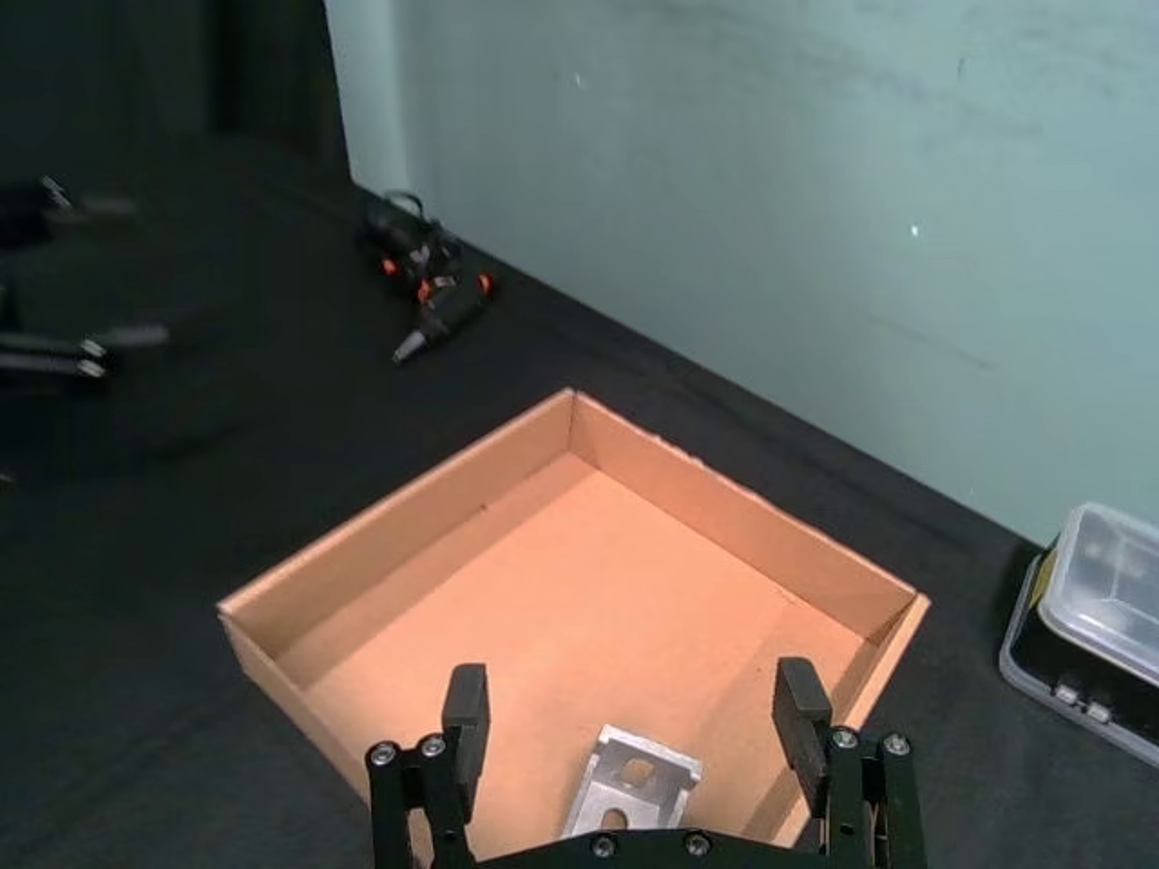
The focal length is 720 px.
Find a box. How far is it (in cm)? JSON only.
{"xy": [1080, 650], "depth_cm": 28.8}
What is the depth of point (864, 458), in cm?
42.6
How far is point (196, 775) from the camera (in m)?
0.25
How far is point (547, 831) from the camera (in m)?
0.25
